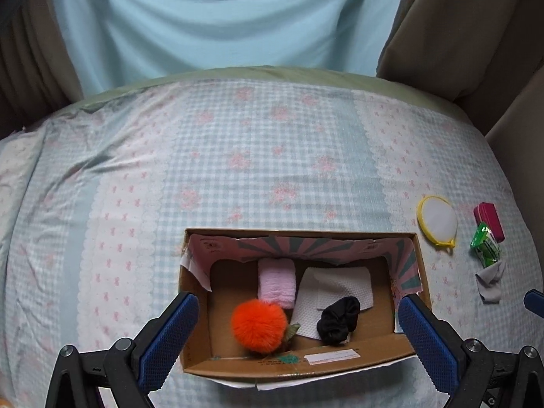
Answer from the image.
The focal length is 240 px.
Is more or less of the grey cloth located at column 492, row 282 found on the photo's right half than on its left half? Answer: more
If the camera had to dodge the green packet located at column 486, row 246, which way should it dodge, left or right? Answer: left
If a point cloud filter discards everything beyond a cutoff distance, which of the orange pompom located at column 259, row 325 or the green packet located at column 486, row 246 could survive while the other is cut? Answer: the orange pompom
